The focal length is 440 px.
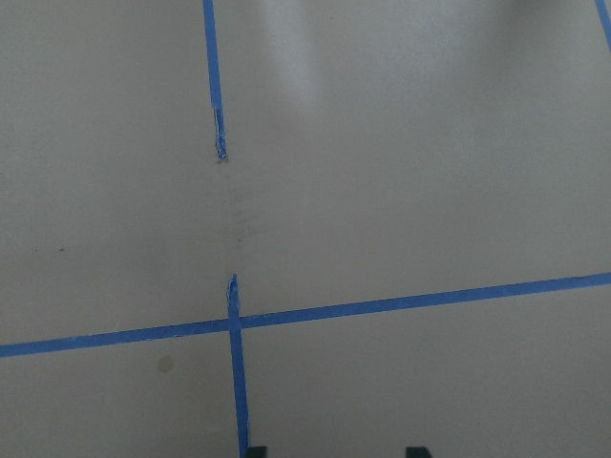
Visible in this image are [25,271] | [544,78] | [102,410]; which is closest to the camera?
[102,410]

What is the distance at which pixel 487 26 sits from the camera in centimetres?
44.3

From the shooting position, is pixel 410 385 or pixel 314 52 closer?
pixel 410 385

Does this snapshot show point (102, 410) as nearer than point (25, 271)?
Yes

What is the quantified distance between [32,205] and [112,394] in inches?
7.15

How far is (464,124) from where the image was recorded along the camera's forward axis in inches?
16.53

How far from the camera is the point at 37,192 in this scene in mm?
399

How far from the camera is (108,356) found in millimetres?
369

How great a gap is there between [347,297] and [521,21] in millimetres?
329

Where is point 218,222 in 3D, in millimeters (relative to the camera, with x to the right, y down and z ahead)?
(-78, -8, 396)

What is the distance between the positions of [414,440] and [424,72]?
0.333m

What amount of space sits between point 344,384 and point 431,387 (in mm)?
72

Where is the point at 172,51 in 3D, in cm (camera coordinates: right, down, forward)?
(-13.0, -17.6, 43.2)

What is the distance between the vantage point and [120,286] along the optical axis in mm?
382

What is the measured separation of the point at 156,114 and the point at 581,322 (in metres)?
0.424

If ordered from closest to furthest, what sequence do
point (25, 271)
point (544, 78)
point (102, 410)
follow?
1. point (102, 410)
2. point (25, 271)
3. point (544, 78)

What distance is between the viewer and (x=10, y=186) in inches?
15.73

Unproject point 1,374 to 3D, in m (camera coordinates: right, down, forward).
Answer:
(-0.252, 0.118, 0.365)

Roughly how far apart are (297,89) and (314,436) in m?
0.310

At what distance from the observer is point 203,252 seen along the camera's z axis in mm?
390

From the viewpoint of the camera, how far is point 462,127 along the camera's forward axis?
1.375 ft

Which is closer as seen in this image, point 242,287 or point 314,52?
point 242,287

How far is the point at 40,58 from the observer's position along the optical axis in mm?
428
